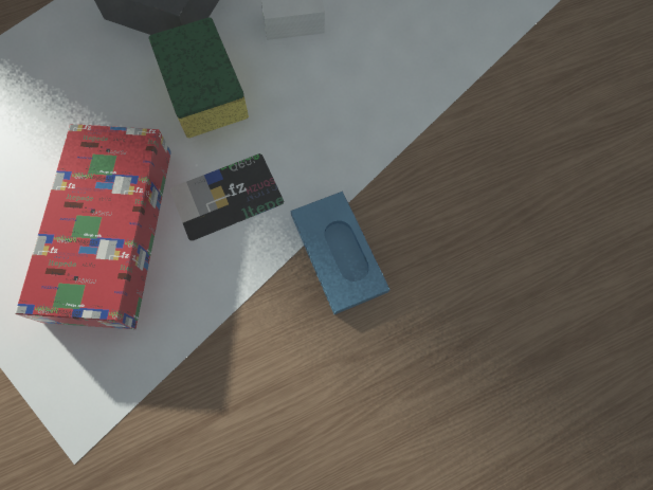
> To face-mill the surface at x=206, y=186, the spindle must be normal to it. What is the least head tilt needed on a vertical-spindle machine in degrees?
approximately 0 deg
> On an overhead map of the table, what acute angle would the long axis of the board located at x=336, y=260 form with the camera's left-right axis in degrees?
approximately 67 deg
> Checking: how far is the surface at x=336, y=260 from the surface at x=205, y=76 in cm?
approximately 19.3 centimeters
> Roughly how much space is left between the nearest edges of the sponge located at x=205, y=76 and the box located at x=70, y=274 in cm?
approximately 1.9 centimeters
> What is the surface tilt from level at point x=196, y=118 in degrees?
approximately 89 deg
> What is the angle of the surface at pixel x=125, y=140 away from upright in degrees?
approximately 90 deg
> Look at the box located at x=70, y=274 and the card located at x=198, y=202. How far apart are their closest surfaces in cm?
approximately 0.6 centimeters
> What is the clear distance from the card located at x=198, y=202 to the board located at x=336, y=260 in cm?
approximately 1.2 centimeters
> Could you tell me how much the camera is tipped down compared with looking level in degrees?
approximately 71 deg
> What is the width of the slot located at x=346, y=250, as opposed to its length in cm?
approximately 2.4 centimeters
